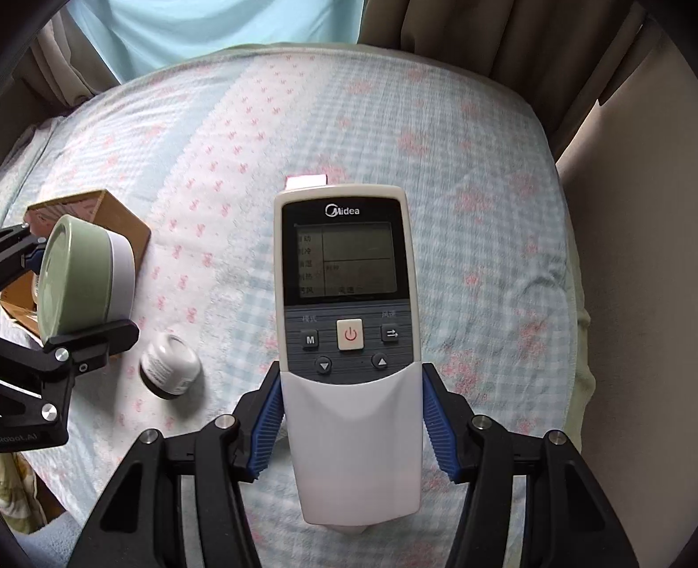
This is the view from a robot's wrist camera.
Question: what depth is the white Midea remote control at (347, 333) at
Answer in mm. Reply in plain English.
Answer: From the lens, the white Midea remote control at (347, 333) is about 98 millimeters away.

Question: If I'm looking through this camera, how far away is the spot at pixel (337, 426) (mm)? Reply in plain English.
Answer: The spot at pixel (337, 426) has a depth from the camera of 91 millimeters.

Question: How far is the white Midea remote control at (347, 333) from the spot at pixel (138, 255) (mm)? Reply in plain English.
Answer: distance from the white Midea remote control at (347, 333) to the spot at pixel (138, 255) is roughly 306 millimeters

